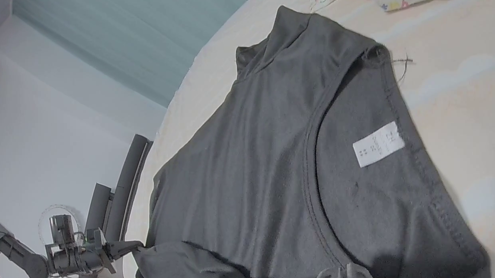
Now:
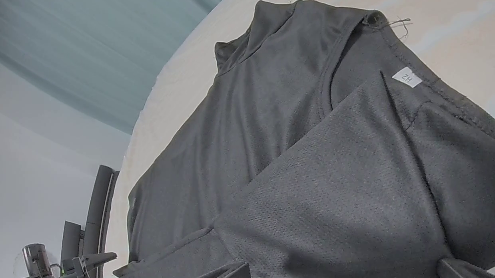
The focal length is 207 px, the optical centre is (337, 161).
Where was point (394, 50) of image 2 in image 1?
[388, 97]
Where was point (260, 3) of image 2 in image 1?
[281, 8]
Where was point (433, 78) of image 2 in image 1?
[417, 145]
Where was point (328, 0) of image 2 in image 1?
[340, 17]
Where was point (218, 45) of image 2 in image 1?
[239, 50]
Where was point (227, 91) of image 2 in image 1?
[240, 102]
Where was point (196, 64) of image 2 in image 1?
[226, 58]
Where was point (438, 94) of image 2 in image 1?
[416, 169]
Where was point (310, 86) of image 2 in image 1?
[302, 123]
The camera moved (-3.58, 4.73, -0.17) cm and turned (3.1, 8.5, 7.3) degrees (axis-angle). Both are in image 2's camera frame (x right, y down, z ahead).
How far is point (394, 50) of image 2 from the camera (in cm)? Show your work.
In image 1: (388, 97)
Lens distortion: too large to triangulate
Depth ~ 14.7 cm
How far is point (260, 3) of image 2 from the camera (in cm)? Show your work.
In image 1: (281, 8)
Lens distortion: too large to triangulate
Depth ~ 28.9 cm
